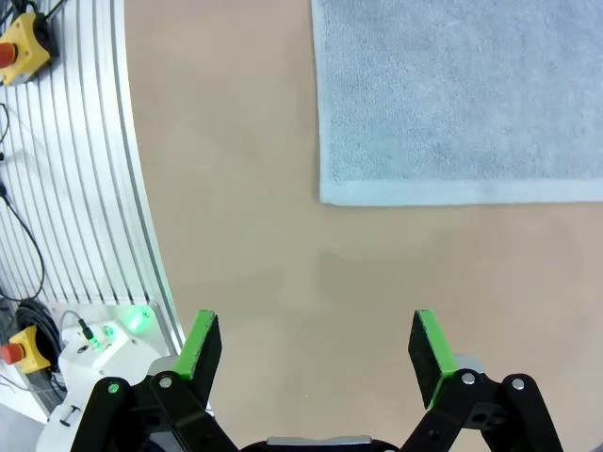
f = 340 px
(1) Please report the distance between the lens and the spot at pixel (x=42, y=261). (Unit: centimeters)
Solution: 45.4cm
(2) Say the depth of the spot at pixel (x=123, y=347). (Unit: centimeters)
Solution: 43.2cm
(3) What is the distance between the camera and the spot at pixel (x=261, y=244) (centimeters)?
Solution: 24.8cm
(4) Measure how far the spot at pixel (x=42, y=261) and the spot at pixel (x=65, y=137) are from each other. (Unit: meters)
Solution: 0.224m
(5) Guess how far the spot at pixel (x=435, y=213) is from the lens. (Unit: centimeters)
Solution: 22.7cm
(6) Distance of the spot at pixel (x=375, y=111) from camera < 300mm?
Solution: Yes
